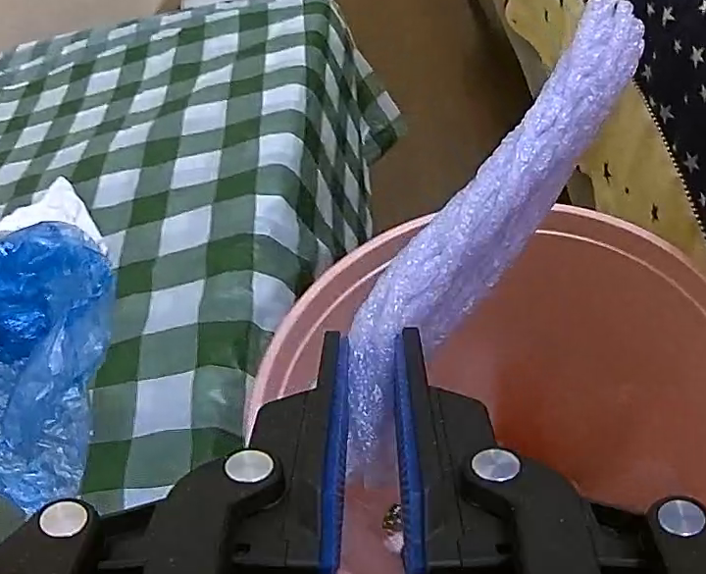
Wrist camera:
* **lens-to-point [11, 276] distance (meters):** 0.181
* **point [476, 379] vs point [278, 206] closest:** point [278, 206]
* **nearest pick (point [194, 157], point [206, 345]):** point [206, 345]
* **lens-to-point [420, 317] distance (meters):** 0.132
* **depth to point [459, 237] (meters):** 0.134
